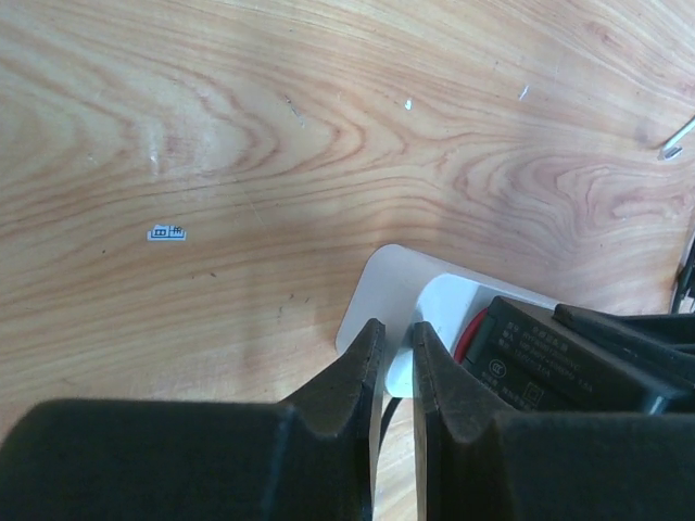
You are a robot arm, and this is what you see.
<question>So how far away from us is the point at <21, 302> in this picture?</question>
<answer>10.7 cm.</answer>
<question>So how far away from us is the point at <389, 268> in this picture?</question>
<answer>15.8 cm.</answer>
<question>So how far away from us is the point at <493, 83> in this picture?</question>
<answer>17.0 cm.</answer>
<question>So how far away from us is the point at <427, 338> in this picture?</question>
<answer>12.0 cm.</answer>
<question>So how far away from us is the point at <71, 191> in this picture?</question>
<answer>10.4 cm.</answer>
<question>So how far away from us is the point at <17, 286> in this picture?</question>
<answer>10.5 cm.</answer>
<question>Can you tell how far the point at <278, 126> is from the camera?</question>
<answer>12.6 cm.</answer>
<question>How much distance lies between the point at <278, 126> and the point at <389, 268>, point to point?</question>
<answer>5.9 cm.</answer>
